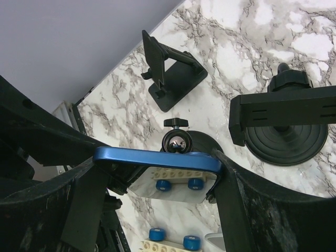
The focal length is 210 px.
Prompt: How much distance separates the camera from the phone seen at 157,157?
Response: The camera is 105 millimetres from the phone seen at 157,157.

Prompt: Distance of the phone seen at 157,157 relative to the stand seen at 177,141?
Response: Estimated: 76 millimetres.

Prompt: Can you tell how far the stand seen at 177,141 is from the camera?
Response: 179 millimetres or so.

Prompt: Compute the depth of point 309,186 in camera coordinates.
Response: Maybe 277 millimetres.

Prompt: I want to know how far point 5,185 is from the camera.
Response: Close to 109 millimetres.

